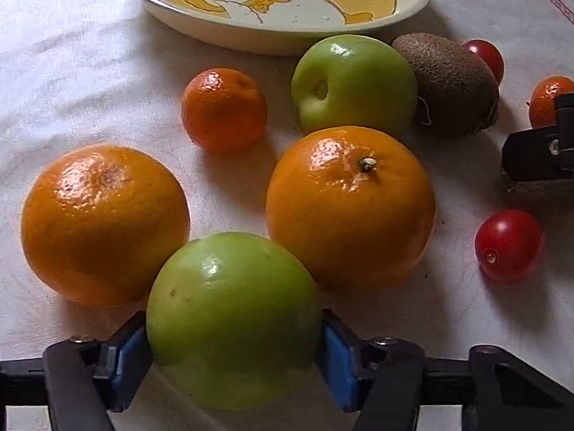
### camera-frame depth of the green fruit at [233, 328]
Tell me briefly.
The camera is 0.111 m from the green fruit at [233, 328].

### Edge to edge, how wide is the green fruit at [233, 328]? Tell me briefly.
My estimate is 0.047 m.

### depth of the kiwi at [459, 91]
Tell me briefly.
That's 0.186 m.

